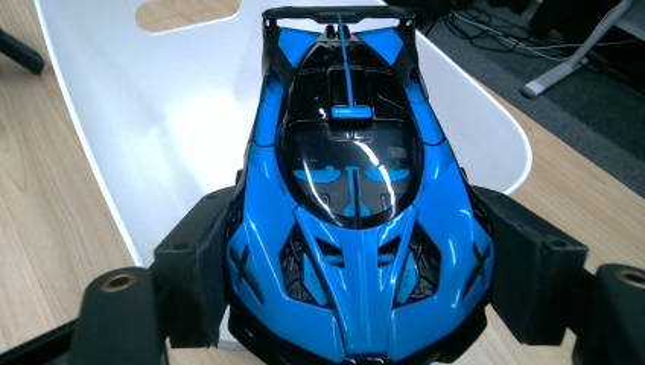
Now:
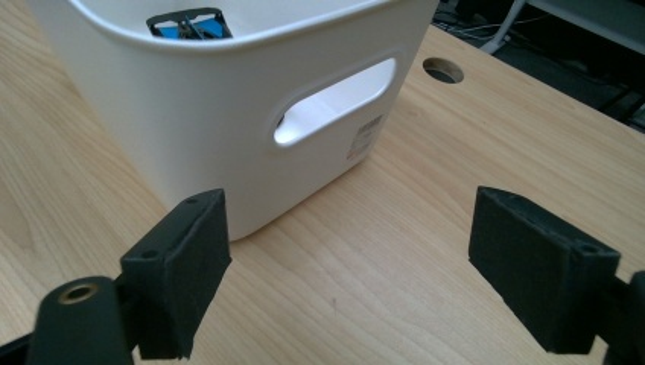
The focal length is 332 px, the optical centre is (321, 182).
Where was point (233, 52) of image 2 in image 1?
moved
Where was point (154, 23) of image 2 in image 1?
hidden
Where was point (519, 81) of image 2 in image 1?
[589, 176]
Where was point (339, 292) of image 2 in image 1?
out of view
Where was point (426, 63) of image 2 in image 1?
hidden
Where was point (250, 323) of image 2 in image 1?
out of view
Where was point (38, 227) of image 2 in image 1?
hidden
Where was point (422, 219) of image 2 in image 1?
hidden
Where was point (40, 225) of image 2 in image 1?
hidden
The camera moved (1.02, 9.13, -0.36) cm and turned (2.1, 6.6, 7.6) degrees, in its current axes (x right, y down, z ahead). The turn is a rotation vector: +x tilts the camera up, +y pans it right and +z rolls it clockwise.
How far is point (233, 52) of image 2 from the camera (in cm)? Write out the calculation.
Match in image 1: it moved, so can't triangulate
Estimated depth ≈ 9.9 cm
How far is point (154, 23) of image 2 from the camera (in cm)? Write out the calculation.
Match in image 1: hidden, so can't triangulate
Estimated depth ≈ 27.8 cm
